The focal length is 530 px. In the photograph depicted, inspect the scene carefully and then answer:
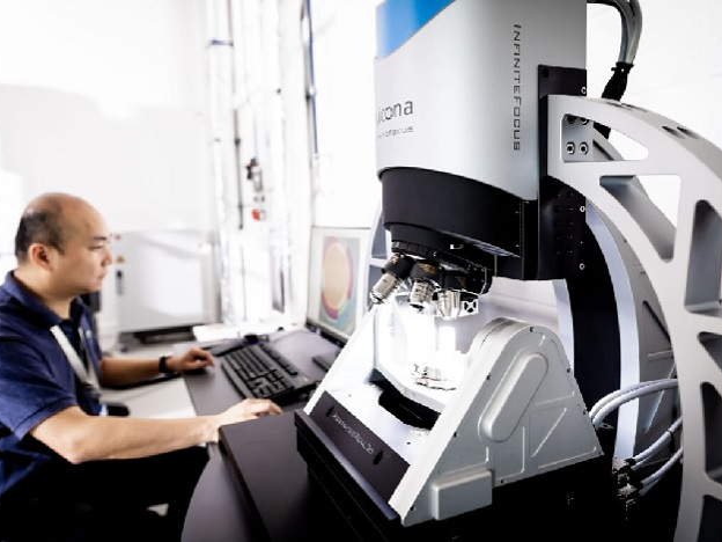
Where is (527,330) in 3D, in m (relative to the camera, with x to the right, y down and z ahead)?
(0.16, 0.06, 0.51)

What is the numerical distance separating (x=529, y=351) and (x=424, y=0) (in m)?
0.37

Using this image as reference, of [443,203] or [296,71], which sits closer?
[443,203]

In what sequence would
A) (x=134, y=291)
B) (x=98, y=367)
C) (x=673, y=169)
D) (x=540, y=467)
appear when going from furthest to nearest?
1. (x=134, y=291)
2. (x=98, y=367)
3. (x=540, y=467)
4. (x=673, y=169)

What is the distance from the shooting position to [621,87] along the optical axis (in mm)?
598

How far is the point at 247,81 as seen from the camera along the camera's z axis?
11.5 ft

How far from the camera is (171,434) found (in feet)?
3.90

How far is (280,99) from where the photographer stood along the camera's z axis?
2.37 m

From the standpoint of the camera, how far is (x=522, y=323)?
517 mm

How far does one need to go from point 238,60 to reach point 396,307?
3509 mm

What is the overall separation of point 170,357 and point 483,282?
1377mm

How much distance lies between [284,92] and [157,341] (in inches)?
118

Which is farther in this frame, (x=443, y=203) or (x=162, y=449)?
(x=162, y=449)

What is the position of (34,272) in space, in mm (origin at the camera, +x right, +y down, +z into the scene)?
(-910, 5, 1453)

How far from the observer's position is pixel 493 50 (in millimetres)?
514

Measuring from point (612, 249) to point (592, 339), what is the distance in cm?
14

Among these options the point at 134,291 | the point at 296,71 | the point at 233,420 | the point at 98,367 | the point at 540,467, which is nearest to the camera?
the point at 540,467

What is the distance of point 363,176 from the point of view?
5.85ft

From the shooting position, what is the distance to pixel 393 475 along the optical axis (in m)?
0.52

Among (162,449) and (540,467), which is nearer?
(540,467)

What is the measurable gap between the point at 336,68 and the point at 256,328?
1.03 metres

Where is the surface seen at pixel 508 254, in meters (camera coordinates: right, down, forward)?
(0.15, -0.02, 0.55)

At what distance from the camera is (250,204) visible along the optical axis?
3.78 m
